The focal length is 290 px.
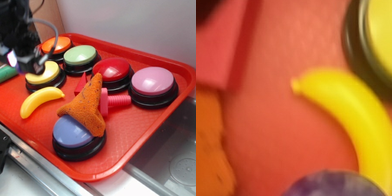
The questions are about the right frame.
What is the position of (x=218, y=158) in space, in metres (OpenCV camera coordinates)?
(-0.039, 0.031, 0.152)

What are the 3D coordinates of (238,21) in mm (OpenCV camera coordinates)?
(-29, -40, 154)

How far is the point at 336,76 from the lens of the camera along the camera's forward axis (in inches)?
6.28

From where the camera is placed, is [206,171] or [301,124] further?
[301,124]

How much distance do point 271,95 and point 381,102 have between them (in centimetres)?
6.5

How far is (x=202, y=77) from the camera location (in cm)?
15.0

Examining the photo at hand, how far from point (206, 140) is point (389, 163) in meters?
0.096

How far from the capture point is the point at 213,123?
0.157 meters

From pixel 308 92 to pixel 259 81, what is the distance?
0.099 feet

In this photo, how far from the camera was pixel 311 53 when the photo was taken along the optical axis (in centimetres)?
17.2

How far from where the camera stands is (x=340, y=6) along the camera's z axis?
17.3 centimetres

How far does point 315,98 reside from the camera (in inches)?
6.33

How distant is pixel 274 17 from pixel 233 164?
0.089 meters

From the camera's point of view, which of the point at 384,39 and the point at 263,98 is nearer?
the point at 384,39

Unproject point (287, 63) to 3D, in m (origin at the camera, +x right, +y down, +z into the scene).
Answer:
(-0.004, -0.020, 0.172)

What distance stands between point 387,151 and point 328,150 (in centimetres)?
3.6

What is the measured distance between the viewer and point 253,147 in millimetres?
169

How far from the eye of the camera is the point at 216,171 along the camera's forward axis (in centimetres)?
14.7

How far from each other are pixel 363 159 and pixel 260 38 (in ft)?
0.300

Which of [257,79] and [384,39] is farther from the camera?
[257,79]

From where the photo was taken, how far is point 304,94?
0.542ft
